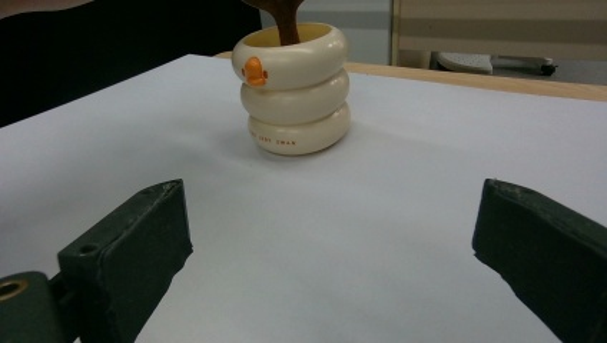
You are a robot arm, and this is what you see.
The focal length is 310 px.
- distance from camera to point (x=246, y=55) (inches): 9.9
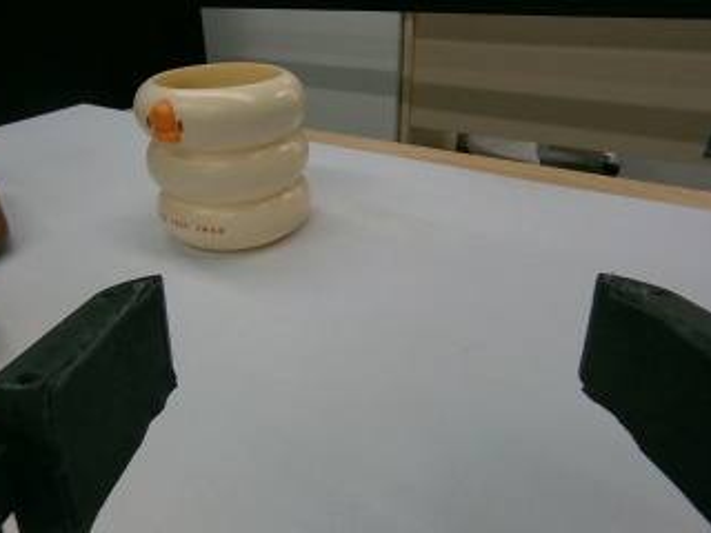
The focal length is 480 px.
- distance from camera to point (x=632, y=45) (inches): 46.5
